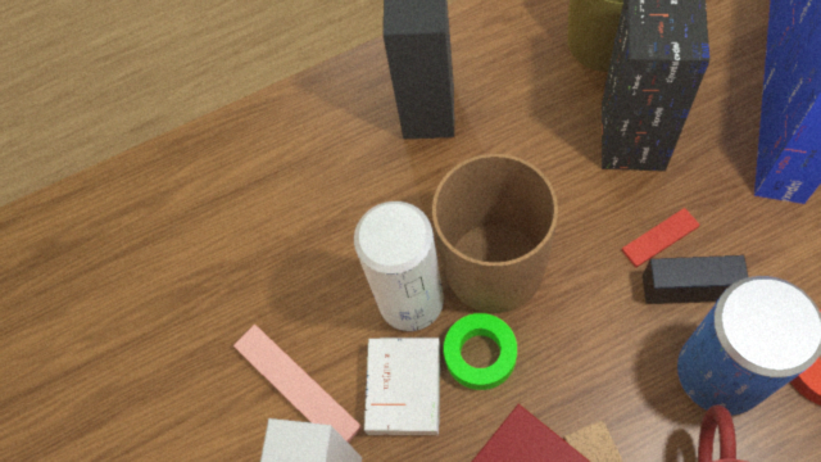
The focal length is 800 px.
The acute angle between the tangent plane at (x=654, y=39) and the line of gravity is 90°.
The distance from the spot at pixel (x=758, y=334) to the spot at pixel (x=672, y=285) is 110 millimetres.
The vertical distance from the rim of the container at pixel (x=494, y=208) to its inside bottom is 108 millimetres.
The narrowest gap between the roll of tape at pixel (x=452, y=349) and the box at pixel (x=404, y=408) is 4 millimetres.
